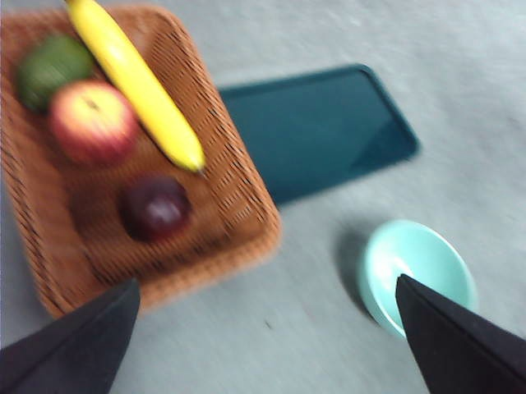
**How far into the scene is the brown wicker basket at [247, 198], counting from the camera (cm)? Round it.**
Roughly 36 cm from the viewpoint.

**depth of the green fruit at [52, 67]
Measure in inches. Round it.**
13 in or so.

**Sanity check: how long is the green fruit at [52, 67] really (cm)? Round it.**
Looks like 7 cm.

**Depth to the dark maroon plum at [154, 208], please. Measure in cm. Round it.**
Roughly 30 cm.

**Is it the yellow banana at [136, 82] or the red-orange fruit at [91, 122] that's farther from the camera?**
My answer is the yellow banana.

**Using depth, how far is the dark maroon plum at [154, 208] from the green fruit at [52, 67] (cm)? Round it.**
roughly 17 cm

